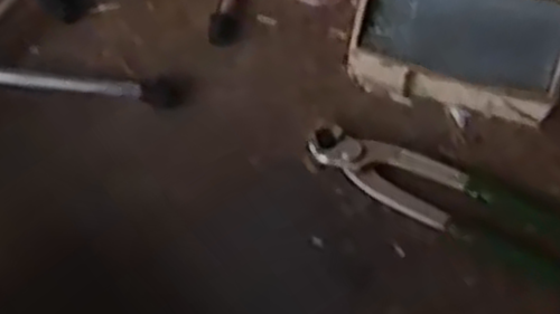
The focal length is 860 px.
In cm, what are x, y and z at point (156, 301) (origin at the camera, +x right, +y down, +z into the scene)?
(-7.2, 8.4, 51.0)

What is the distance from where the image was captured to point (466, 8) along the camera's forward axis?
53.0 cm

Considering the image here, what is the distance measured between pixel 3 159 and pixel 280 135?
0.548 ft

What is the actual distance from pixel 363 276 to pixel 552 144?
14.3 cm

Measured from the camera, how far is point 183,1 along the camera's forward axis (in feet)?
1.889

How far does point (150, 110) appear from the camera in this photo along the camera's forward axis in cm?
53.1

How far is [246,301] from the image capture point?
50.8cm

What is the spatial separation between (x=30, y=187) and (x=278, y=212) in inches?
5.80

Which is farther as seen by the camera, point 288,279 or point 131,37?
point 131,37

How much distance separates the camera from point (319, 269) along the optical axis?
503 millimetres

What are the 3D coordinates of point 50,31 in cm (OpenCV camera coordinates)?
(-15.0, -8.2, 56.8)

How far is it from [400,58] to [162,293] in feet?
0.650

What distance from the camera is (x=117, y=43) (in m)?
0.563

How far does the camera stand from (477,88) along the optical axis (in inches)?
19.89

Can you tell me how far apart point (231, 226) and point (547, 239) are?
0.185 meters

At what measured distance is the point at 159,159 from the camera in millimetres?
523

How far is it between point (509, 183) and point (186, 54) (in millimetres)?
219

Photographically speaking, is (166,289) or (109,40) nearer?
(166,289)

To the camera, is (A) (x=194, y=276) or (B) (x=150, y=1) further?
(B) (x=150, y=1)

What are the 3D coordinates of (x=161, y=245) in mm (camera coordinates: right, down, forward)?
(-69, 52, 513)

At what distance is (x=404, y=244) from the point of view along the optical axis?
0.505m
